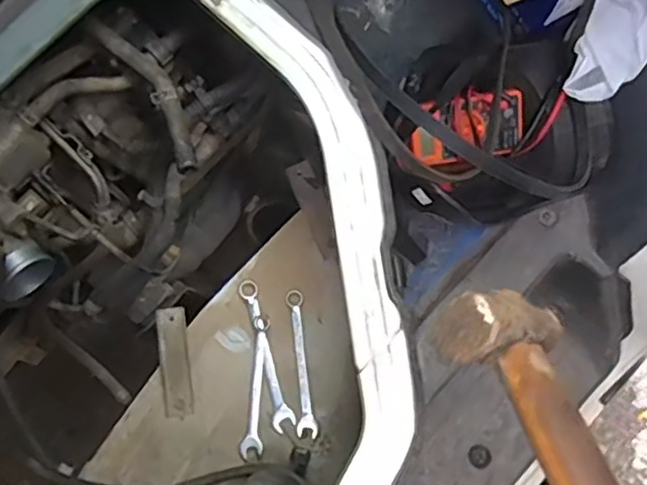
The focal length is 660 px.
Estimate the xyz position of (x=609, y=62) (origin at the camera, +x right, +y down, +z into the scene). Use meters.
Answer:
(0.288, -0.182, 0.667)

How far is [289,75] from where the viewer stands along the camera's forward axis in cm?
59.4

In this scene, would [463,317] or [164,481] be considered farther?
[164,481]

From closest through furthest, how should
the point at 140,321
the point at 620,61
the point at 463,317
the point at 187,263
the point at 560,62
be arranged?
the point at 463,317
the point at 620,61
the point at 560,62
the point at 140,321
the point at 187,263

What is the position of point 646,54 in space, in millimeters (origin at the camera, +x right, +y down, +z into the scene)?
(339, -197, 696)

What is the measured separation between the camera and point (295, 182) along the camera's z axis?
807 millimetres

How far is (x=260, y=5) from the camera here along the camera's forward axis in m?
0.605

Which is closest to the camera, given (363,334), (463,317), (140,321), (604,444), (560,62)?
(463,317)

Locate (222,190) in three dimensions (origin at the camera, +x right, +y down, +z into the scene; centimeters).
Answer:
(-15.5, -8.0, 101.7)

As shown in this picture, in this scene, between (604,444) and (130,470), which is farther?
(604,444)

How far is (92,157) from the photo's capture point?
0.723 m

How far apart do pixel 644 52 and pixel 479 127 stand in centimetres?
18.2

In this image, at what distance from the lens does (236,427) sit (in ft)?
2.508

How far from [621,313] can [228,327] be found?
1.566ft

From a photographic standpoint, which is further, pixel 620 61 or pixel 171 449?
pixel 171 449

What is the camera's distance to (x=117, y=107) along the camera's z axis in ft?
2.511

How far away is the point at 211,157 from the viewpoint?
2.480 feet

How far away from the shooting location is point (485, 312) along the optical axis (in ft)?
1.356

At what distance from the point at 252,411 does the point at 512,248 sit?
14.30 inches

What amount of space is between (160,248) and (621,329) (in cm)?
56.9

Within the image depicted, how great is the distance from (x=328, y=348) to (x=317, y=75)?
13.02 inches

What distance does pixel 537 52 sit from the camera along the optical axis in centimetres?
73.2

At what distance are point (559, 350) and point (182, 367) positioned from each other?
493mm
